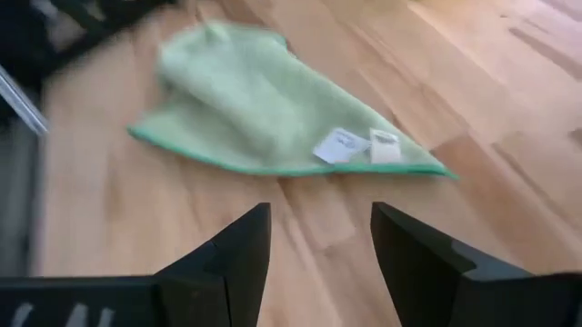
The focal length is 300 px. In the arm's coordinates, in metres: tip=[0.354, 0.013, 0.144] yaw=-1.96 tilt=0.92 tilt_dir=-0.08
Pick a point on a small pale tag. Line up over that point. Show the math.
Small pale tag: at (342, 144)
Spot straight below the gripper: (379, 273)
Error right in the picture ≈ -0.018 m
Error up in the picture ≈ 0.116 m
Picture right, in the arm's axes = (cos(yaw), sin(yaw)) = (cos(-1.96), sin(-1.96)) = (-0.379, -0.925)
Picture up, in the arm's axes = (-sin(yaw), cos(yaw)) = (0.925, -0.379)
Move = error right * picture right + error up * picture up = -0.018 * (-0.379, -0.925) + 0.116 * (0.925, -0.379) = (0.114, -0.027) m
Goal = tip + move = (0.354, 0.013) + (0.114, -0.027) = (0.468, -0.014) m
Distance to move = sqrt(0.114^2 + (-0.027)^2) = 0.117 m
Lined up to begin with (within 0.02 m)? 0.117 >= 0.02, so no
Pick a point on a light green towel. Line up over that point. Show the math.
Light green towel: at (251, 109)
Spot straight below the gripper: (379, 273)
Error right in the picture ≈ -0.113 m
Error up in the picture ≈ 0.174 m
Picture right, in the arm's axes = (cos(yaw), sin(yaw)) = (cos(-1.96), sin(-1.96)) = (-0.379, -0.925)
Picture up, in the arm's axes = (-sin(yaw), cos(yaw)) = (0.925, -0.379)
Move = error right * picture right + error up * picture up = -0.113 * (-0.379, -0.925) + 0.174 * (0.925, -0.379) = (0.204, 0.039) m
Goal = tip + move = (0.354, 0.013) + (0.204, 0.039) = (0.558, 0.052) m
Distance to move = sqrt(0.204^2 + 0.039^2) = 0.208 m
Lined up to begin with (within 0.02 m)? 0.208 >= 0.02, so no
